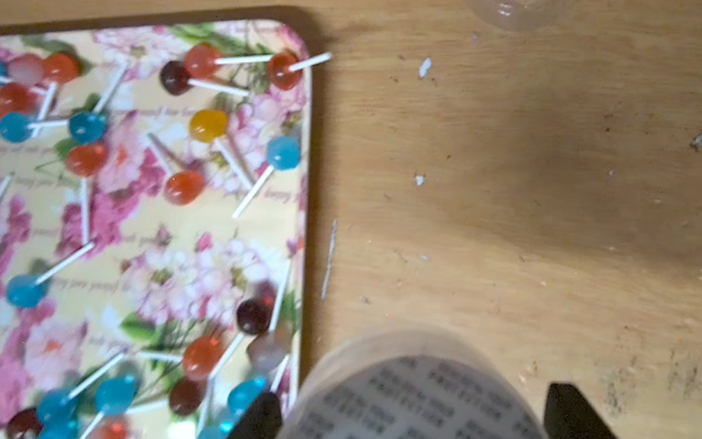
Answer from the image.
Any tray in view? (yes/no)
yes

